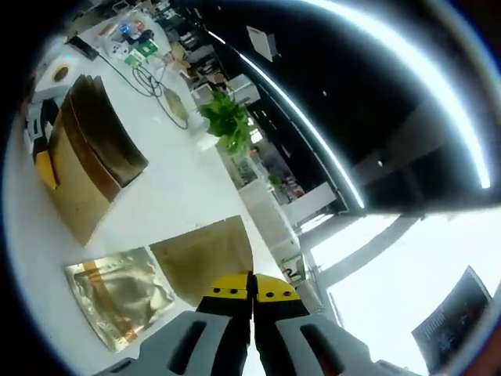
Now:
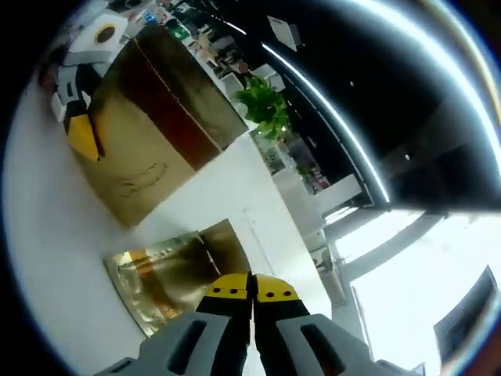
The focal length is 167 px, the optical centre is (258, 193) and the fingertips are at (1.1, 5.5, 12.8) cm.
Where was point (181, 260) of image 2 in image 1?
[126, 273]
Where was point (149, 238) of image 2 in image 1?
[100, 251]
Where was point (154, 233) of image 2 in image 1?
[104, 247]
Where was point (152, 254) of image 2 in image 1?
[100, 266]
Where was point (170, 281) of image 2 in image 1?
[116, 291]
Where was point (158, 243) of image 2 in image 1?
[107, 256]
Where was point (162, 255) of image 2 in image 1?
[109, 268]
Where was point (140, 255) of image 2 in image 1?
[92, 266]
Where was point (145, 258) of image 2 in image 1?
[96, 270]
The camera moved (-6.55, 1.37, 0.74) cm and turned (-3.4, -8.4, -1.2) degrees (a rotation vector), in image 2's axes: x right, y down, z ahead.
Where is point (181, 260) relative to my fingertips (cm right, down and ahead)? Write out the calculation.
In image 1: (126, 273)
Lens distortion: too large to triangulate
Depth by eye ≈ 18.6 cm
Right of the camera ≈ -10.0 cm
Down from the camera ≈ 8.7 cm
Offset = (right, down, depth) − fingertips = (-10.0, 8.7, 18.6) − (1.1, 5.5, 12.8) = (-11.1, 3.2, 5.8) cm
Would the fingertips close on that exact spot? no
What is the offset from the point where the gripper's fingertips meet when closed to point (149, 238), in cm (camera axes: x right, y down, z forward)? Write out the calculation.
In image 1: (100, 251)
Lens distortion: too large to triangulate
Depth by eye ≈ 16.7 cm
Right of the camera ≈ -13.3 cm
Down from the camera ≈ 5.5 cm
Offset = (right, down, depth) − fingertips = (-13.3, 5.5, 16.7) − (1.1, 5.5, 12.8) = (-14.4, 0.0, 3.9) cm
Would the fingertips close on that exact spot? no
